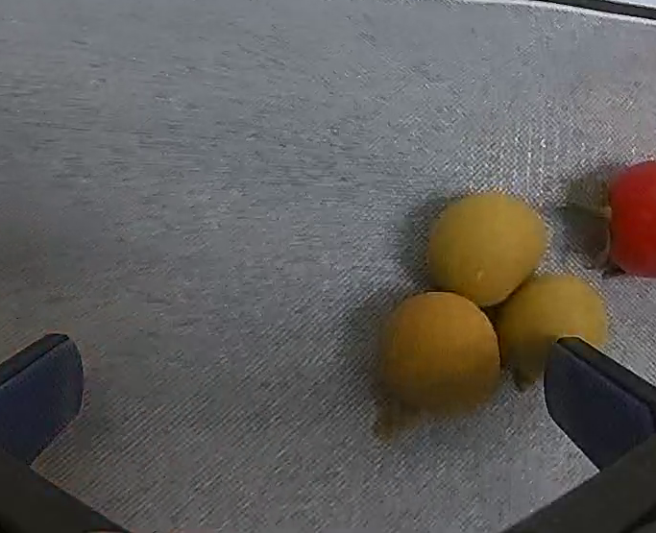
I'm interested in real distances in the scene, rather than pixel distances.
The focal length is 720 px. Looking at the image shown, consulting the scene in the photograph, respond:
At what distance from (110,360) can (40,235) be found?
0.037 m

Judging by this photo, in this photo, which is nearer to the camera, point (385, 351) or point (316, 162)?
point (385, 351)

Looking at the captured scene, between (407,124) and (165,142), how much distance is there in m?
0.064

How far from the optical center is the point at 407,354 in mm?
155

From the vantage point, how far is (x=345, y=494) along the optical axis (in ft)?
0.522

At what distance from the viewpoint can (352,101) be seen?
0.615 ft

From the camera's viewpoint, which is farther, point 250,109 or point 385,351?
point 250,109

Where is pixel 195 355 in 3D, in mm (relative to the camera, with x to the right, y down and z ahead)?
(-31, 21, 166)

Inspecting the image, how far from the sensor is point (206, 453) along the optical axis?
15.9cm

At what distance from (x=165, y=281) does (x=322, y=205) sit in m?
0.043

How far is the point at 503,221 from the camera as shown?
16.3 cm

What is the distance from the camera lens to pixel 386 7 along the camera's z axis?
0.646ft

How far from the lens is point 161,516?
15.4 cm

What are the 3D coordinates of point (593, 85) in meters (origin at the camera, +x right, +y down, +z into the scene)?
(0.078, -0.051, 0.193)

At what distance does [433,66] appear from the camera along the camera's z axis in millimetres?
192

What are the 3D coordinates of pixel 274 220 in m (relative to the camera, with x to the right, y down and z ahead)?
(-0.013, -0.011, 0.177)

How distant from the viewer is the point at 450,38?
19.5cm

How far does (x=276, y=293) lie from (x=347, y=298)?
0.056 ft

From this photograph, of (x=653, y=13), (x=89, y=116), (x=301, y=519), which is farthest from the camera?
(x=653, y=13)

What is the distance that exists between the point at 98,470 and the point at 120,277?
47 mm

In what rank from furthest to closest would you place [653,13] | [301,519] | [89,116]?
[653,13] > [89,116] > [301,519]

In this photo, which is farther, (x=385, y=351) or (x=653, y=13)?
(x=653, y=13)
